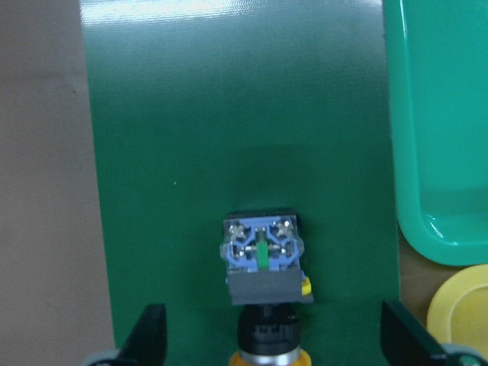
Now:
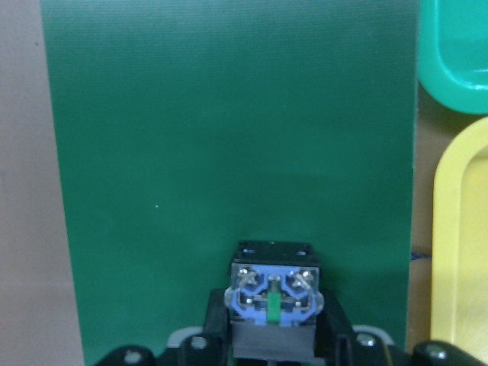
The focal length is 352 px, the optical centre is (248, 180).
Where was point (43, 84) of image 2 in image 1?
[92, 234]
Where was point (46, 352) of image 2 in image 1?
out of view
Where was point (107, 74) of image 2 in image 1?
[153, 270]
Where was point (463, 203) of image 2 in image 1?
[458, 327]
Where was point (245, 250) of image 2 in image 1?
moved
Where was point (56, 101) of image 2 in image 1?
[114, 291]
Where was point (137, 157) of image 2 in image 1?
[177, 332]
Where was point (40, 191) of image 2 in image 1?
[89, 322]
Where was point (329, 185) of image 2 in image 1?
[332, 352]
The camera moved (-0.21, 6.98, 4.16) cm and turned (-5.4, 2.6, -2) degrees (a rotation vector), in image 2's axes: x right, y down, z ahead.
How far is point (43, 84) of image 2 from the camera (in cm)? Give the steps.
Same point in image 1: (92, 234)
Lens distortion: small
Corrected for the turn = (92, 234) rotated by (5.4, -2.6, 2) degrees = (73, 195)
Shift in y = 195 − 84 = 111 px
Pixels from centre = 195 − 180 = 15 px
Depth = (focal length × move down − pixels from centre × move ahead) ÷ shift = (352 × 6.98 − 15 × 4.16) ÷ 111 = (2456.96 − 62.4) ÷ 111 = 2394.56 ÷ 111 = 21.6 cm
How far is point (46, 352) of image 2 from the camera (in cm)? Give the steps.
Same point in image 1: out of view, so can't triangulate
Depth by eye ≈ 24.3 cm
